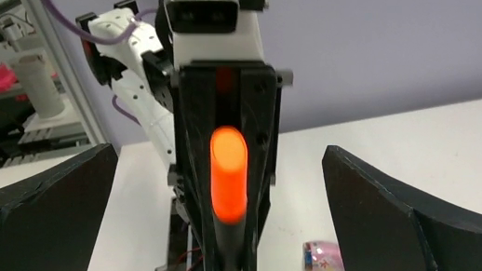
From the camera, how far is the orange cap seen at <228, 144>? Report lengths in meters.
0.167
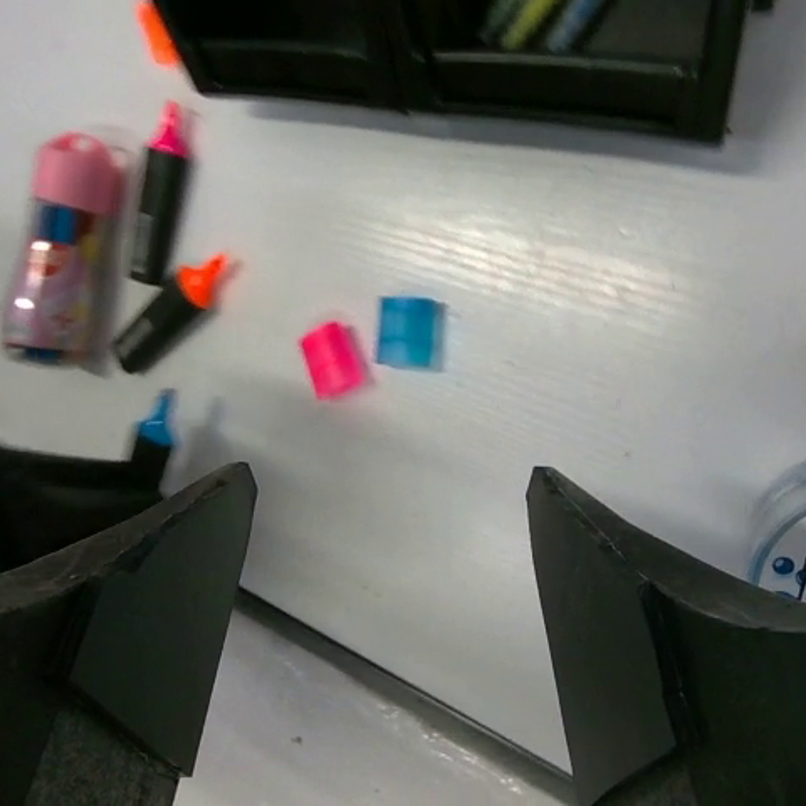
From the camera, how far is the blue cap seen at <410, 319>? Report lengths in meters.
0.289
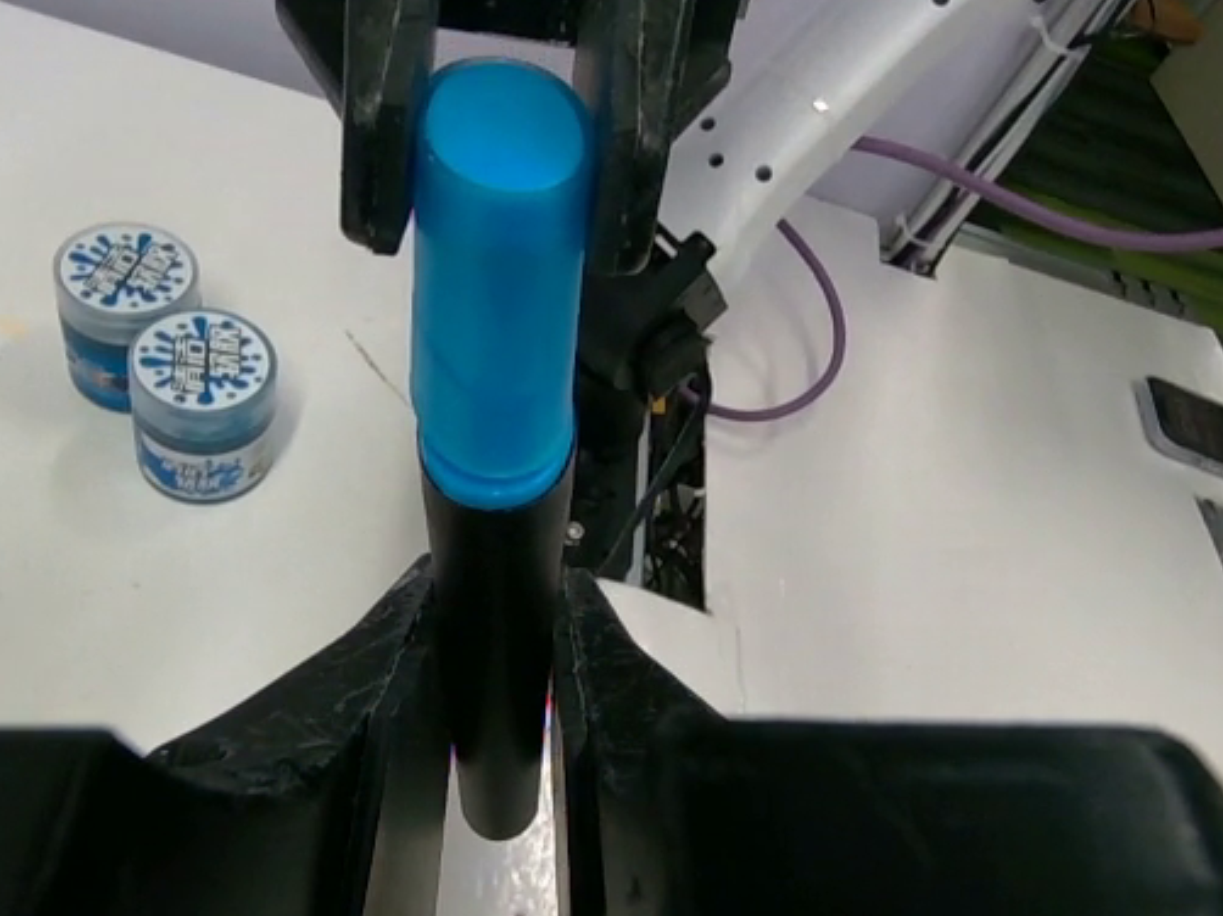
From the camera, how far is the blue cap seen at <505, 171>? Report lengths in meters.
0.081
